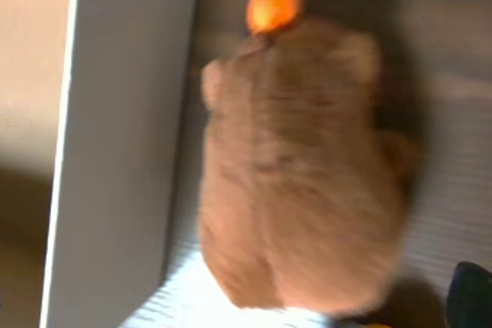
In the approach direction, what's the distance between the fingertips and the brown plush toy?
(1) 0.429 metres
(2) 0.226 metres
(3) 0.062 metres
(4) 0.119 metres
(3) 0.062 metres
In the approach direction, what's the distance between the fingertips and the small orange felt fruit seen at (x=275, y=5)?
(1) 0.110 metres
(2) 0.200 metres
(1) 0.110 metres
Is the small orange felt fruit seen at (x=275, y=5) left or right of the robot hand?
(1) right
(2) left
(1) right
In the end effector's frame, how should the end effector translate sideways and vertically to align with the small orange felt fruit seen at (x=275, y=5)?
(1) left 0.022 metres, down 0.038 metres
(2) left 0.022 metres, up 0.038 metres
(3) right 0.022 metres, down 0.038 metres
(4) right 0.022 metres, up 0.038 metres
(4) right 0.022 metres, up 0.038 metres
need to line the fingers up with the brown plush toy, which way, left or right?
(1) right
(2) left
(1) right
